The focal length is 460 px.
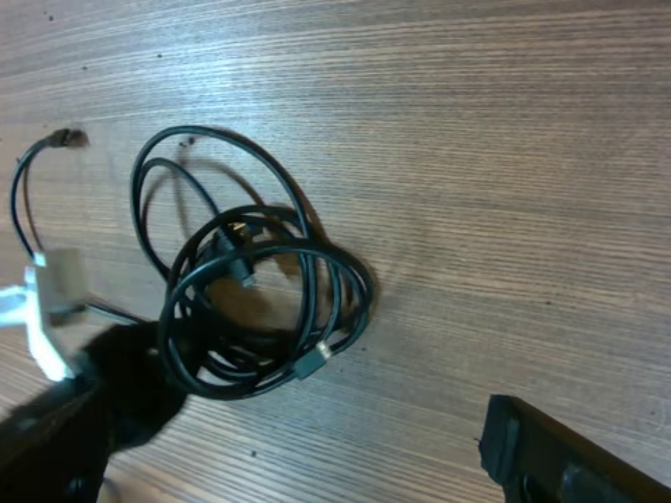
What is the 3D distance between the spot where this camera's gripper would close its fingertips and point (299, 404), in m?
0.26

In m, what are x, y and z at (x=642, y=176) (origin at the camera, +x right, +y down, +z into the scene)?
(0.151, -0.037, 0.232)

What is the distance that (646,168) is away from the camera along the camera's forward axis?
9.08 inches

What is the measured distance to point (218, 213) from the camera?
12.87 inches

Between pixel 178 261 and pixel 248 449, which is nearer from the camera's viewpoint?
pixel 178 261

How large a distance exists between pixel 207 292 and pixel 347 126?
16.6 centimetres

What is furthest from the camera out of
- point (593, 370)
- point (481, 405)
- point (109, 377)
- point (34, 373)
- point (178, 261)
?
point (34, 373)

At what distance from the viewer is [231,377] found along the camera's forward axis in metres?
0.33

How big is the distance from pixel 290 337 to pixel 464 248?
0.14m

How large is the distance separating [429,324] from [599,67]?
164 millimetres

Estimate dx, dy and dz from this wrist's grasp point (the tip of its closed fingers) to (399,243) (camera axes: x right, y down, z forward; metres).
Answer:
(0.046, -0.039, 0.190)

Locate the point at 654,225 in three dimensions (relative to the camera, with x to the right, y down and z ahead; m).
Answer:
(0.158, -0.013, 0.235)

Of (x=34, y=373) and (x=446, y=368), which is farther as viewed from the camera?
(x=34, y=373)

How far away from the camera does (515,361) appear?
274mm

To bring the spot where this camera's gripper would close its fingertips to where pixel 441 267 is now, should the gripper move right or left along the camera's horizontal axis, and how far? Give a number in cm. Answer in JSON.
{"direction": "right", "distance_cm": 7.0}

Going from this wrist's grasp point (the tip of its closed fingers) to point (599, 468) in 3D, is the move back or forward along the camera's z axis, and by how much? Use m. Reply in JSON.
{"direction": "back", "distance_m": 0.028}

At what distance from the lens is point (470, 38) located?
24.6cm

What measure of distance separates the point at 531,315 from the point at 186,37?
0.940ft

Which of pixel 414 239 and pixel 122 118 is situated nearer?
pixel 414 239

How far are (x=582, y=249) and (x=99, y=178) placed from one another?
35.2 cm

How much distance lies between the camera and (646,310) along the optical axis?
9.61 inches

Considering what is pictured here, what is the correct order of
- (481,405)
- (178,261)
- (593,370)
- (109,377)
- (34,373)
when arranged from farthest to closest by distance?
(34,373) > (178,261) > (481,405) > (593,370) > (109,377)

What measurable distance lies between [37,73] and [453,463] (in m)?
0.45

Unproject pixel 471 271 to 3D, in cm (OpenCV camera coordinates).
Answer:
(7.9, 1.2, 27.2)

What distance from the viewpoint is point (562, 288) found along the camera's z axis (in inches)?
10.08

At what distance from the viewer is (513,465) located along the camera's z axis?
0.288 feet

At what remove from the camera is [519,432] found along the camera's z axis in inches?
3.39
